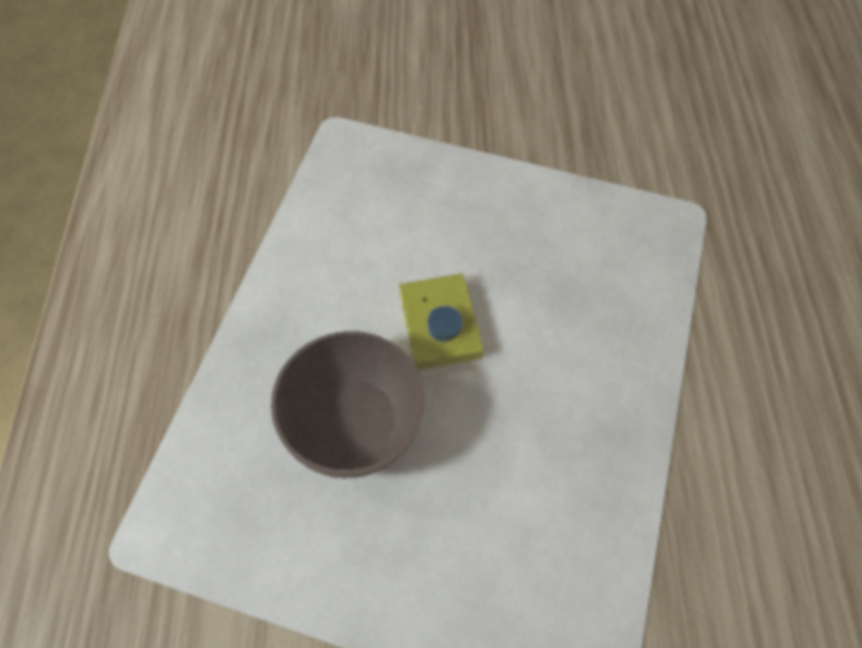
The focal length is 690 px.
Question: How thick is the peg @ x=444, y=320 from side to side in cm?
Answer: 2.3 cm

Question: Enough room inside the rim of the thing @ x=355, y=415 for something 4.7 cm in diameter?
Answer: Yes

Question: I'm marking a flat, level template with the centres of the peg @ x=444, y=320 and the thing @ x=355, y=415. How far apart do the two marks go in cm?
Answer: 8.8 cm

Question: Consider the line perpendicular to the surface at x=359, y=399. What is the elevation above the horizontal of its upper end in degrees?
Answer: 90 degrees

